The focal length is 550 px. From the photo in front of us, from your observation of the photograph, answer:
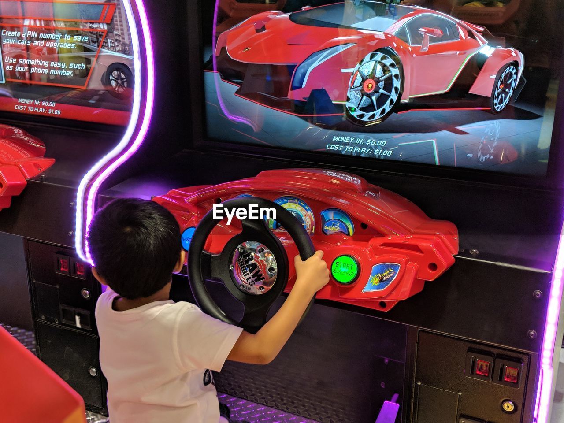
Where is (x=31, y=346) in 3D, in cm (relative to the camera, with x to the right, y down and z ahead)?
(-115, 62, 254)

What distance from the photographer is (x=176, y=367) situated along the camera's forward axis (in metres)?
1.21

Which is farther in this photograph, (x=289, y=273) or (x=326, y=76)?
(x=326, y=76)

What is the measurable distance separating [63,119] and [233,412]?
1.33 m

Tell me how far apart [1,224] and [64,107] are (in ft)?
1.70

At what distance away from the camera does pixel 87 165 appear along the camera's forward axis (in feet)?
6.51

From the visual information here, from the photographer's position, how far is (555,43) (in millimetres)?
1444

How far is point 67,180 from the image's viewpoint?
1892 mm

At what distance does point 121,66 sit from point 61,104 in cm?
34

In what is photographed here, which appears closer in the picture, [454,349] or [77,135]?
[454,349]

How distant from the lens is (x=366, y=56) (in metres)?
1.67

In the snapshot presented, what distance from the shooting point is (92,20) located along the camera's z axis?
2.03 meters

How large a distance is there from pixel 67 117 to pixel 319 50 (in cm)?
109

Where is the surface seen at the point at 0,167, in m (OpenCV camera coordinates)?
(-0.98, -0.15, 1.92)

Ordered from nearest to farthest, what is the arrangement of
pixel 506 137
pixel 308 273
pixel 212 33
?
1. pixel 308 273
2. pixel 506 137
3. pixel 212 33

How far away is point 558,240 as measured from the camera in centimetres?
135

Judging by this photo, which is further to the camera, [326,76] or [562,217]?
[326,76]

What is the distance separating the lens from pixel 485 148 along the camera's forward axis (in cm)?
159

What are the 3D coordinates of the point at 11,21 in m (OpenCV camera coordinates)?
(-1.07, -0.75, 2.19)

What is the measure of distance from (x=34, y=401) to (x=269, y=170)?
108cm

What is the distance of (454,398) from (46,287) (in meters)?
1.51

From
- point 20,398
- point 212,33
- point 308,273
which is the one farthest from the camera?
point 212,33

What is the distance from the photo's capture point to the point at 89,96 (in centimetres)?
212
